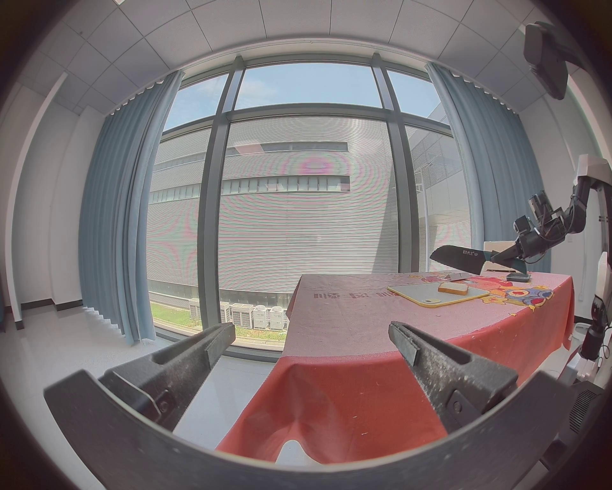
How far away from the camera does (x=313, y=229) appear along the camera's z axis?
1.19 metres

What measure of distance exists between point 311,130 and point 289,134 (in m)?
0.18

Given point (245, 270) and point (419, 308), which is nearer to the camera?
point (419, 308)

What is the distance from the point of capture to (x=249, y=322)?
1.21 m

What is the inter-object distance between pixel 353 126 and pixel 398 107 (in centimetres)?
43.7

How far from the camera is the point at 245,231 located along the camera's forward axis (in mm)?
1212

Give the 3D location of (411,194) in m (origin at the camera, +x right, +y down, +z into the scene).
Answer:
(0.737, -0.346, 0.998)

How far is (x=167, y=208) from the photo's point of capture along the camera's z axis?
1220 millimetres

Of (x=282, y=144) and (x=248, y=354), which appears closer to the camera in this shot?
(x=248, y=354)

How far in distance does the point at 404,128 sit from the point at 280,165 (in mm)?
1031

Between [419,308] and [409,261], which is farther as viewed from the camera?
[409,261]

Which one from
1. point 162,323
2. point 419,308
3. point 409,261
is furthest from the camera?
point 162,323

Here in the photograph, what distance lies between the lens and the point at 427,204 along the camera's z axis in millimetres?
1126

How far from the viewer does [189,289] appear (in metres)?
1.21

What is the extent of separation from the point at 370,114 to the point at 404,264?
1253mm

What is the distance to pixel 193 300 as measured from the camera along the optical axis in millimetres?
1206

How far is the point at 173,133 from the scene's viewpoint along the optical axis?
3.877ft

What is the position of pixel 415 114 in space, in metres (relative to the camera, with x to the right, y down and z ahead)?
(1.036, -1.219, 1.125)

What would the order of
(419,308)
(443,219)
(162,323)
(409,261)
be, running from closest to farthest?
1. (419,308)
2. (409,261)
3. (443,219)
4. (162,323)

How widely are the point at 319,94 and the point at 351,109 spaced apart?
354 mm

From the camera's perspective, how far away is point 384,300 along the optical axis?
354mm

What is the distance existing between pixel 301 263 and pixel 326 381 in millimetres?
1052

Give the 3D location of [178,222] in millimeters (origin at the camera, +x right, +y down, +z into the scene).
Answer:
(-1086, -191, 1212)
